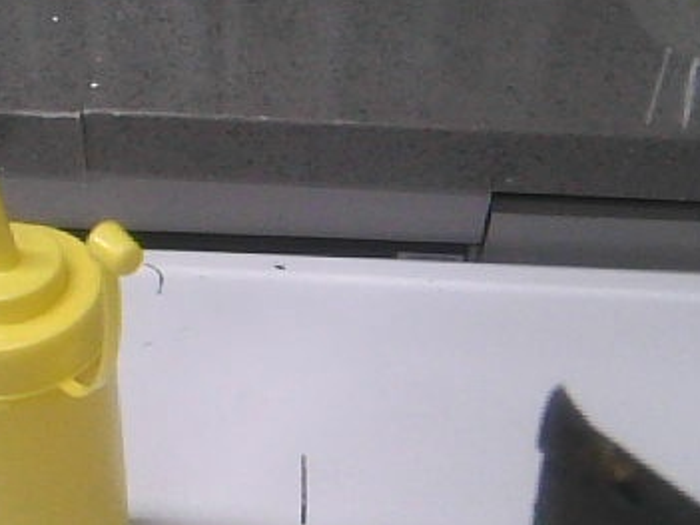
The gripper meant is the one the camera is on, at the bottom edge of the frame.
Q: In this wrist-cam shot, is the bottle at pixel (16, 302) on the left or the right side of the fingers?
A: Should be left.
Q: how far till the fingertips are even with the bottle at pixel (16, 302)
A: About 159 millimeters.
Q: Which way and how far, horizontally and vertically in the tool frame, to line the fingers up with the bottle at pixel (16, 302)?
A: It's 64 millimeters left and 45 millimeters down.
